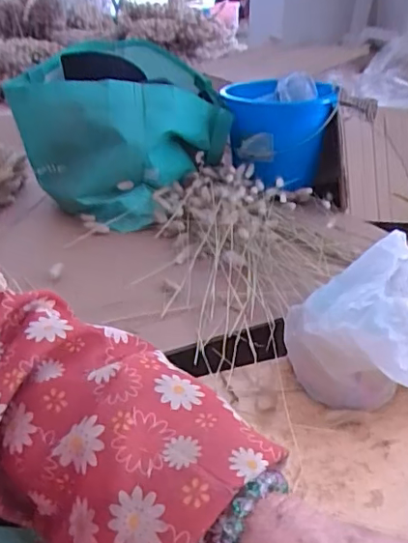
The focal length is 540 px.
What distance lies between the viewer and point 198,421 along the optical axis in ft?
0.837

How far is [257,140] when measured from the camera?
0.980 meters

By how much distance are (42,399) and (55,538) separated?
7.1 centimetres

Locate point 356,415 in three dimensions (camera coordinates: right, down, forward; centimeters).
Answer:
(15.2, 14.5, 54.5)

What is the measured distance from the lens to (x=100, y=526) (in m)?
0.234

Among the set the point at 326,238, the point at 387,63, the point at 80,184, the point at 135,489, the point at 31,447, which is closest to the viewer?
the point at 135,489

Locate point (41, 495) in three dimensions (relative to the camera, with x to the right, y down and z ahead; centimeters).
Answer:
(-8.3, 11.4, 26.8)

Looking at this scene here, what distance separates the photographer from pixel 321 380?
561mm

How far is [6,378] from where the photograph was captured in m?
0.270

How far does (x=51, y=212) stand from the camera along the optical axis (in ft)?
3.276

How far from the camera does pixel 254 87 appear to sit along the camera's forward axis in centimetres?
103.4

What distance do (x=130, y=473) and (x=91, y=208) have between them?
746 millimetres

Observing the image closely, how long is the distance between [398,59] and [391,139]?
45.0 cm

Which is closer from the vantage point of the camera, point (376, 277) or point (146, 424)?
point (146, 424)

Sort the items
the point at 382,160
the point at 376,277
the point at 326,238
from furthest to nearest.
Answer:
the point at 382,160 > the point at 326,238 > the point at 376,277

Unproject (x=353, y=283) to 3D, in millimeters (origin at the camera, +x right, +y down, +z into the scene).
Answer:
(143, 12, 525)

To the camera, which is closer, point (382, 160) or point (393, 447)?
point (393, 447)

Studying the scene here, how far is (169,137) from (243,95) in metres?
0.174

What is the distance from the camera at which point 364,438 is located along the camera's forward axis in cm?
53.0

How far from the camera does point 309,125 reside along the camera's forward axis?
96.7 cm

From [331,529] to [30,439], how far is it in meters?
0.151

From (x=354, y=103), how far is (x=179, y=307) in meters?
0.642
